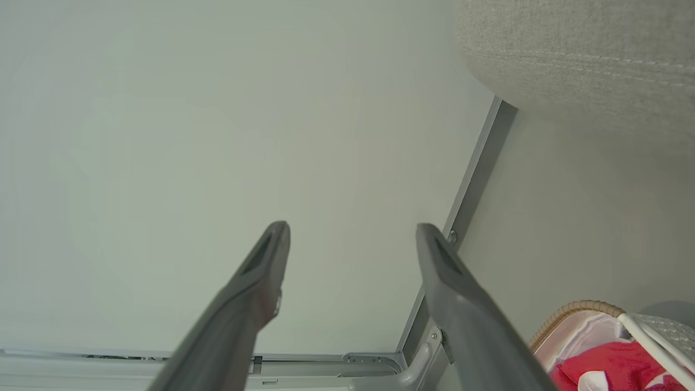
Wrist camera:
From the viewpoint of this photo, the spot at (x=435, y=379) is 840 millimeters away.
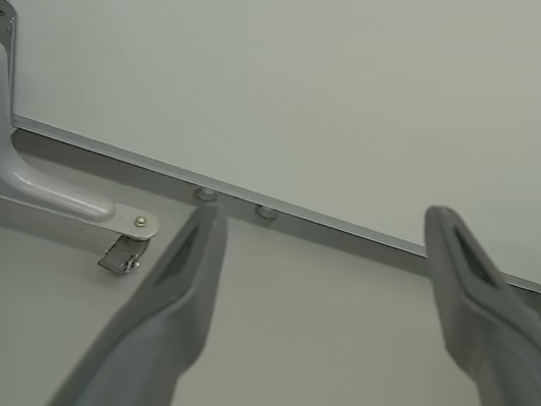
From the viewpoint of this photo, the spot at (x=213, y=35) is 594 millimeters away.
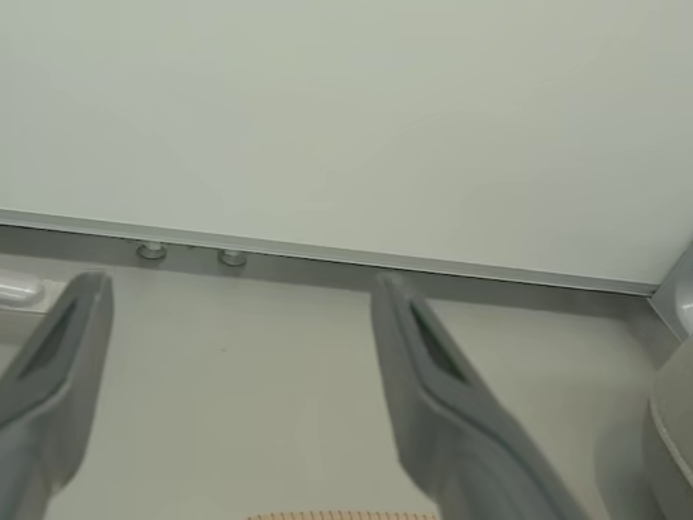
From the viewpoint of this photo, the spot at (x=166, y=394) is 639 millimeters away.
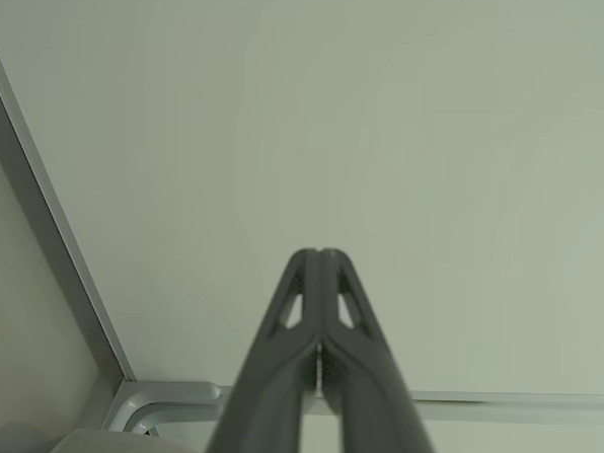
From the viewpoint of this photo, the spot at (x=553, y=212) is 612 millimeters away.
